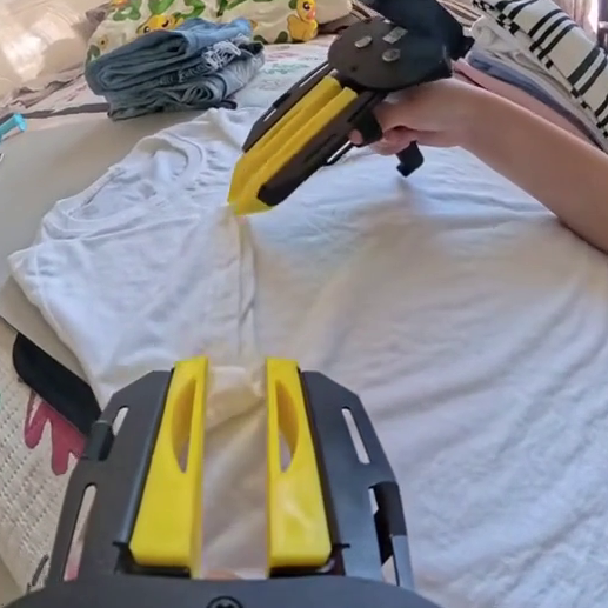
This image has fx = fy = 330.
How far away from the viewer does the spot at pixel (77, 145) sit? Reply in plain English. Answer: Seen from the camera, the spot at pixel (77, 145) lies at a depth of 0.60 meters.
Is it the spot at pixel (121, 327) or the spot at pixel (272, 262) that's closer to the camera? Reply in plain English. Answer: Looking at the spot at pixel (121, 327) and the spot at pixel (272, 262), the camera sits closer to the spot at pixel (121, 327).
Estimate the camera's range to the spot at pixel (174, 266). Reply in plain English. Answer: The photo places the spot at pixel (174, 266) at a depth of 0.30 meters.
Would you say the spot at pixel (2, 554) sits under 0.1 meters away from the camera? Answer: No
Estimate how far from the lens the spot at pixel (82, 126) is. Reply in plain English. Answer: The range from the camera to the spot at pixel (82, 126) is 0.70 meters.
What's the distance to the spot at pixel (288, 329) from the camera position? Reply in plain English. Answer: Judging by eye, the spot at pixel (288, 329) is 0.25 meters from the camera.
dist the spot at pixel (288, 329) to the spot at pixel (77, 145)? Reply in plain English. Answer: The straight-line distance between the spot at pixel (288, 329) and the spot at pixel (77, 145) is 0.72 meters.
